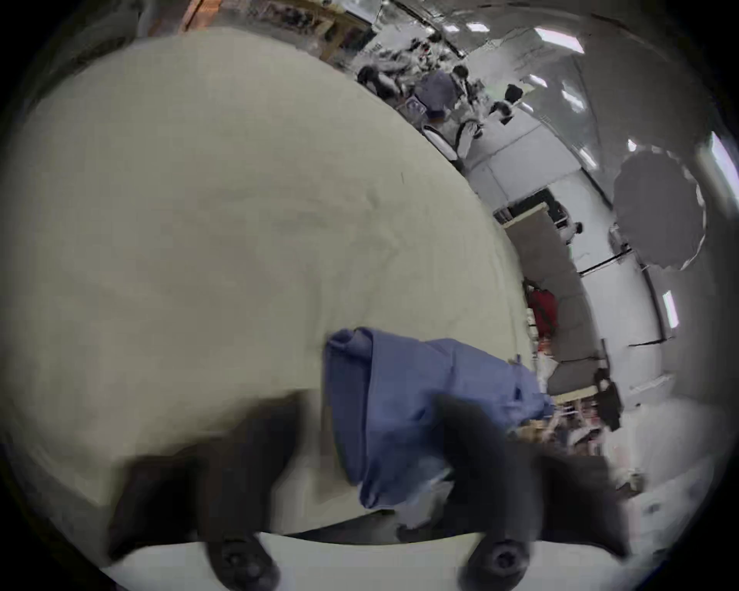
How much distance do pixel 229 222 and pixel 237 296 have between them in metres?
0.06

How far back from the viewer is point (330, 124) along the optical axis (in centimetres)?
29.7

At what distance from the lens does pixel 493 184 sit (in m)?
2.55

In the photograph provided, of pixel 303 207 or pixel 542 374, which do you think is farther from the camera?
pixel 542 374

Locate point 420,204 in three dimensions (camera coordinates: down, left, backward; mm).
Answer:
(-173, -95, -380)

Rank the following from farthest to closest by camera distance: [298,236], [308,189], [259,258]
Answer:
[308,189]
[298,236]
[259,258]

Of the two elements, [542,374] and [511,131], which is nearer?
[542,374]

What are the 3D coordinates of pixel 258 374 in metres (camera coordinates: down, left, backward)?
(0.047, 0.068, -0.117)

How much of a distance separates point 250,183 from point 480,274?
49.0 centimetres

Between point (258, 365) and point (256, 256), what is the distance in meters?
0.08

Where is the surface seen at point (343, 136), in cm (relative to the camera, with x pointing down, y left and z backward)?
(-26.8, 4.4, -30.4)

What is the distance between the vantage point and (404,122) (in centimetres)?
68.6

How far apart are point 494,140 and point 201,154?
157.40 inches

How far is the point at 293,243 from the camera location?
17.0cm

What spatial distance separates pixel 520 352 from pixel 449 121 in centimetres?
322.8

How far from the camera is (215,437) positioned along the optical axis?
0.276ft

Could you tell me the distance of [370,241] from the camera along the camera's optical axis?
23.7 centimetres

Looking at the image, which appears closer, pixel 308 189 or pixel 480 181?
pixel 308 189

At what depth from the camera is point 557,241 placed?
3.137 ft

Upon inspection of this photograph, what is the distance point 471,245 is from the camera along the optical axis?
0.51 meters

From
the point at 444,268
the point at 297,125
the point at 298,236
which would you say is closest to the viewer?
the point at 298,236

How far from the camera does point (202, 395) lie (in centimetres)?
9.0

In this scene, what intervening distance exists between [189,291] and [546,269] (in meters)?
1.43
